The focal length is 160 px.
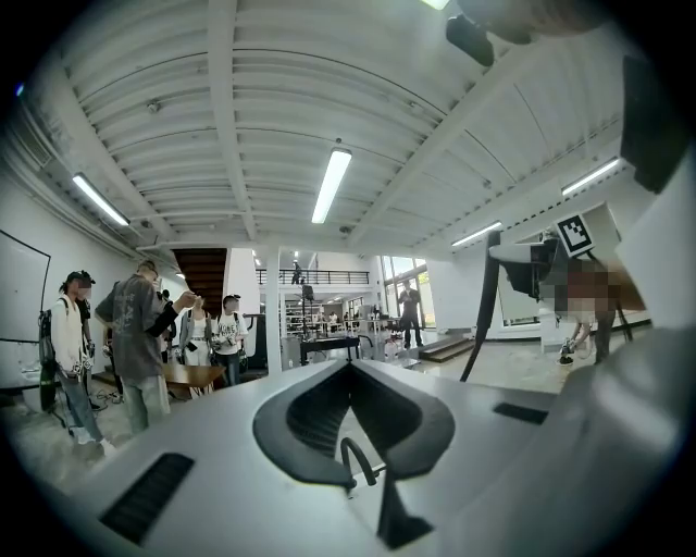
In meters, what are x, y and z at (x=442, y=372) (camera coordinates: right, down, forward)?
(1.785, 1.765, 2.599)

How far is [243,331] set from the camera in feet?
6.473

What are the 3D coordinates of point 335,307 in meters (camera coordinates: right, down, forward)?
(-0.419, 1.034, 5.897)

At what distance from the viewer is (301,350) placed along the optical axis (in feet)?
7.965

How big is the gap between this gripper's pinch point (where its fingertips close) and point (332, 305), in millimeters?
5861

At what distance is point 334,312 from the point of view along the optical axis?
5.861m

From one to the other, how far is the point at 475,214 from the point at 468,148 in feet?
5.615

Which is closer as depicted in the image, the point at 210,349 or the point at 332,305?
the point at 210,349

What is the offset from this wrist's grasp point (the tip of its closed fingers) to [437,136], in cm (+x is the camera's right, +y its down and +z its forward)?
(87.3, -144.1, 107.0)

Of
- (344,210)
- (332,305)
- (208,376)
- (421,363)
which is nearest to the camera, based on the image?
(208,376)

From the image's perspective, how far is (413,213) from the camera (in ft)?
8.883

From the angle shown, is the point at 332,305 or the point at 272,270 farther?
the point at 332,305

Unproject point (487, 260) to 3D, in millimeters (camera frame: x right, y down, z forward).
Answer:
(265, -35, 254)

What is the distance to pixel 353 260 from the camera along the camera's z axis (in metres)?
6.101

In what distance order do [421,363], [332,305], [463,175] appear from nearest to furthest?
1. [463,175]
2. [421,363]
3. [332,305]

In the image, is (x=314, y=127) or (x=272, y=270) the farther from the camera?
(x=272, y=270)

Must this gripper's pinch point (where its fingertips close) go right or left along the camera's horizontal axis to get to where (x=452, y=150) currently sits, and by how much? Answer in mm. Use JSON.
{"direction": "right", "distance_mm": 1202}

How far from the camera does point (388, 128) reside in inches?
48.59

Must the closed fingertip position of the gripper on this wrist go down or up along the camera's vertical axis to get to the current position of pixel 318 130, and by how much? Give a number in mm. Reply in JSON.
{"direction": "up", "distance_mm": 1458}

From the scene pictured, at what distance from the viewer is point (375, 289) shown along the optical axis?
19.677 feet

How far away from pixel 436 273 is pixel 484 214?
10.890ft

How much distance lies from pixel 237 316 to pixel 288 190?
1.855 metres

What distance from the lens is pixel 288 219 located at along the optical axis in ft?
8.724

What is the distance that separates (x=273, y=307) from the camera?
2.729m

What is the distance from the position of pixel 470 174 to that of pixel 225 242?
4.123 metres

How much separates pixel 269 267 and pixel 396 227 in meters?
2.565

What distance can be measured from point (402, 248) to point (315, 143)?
331.5 centimetres
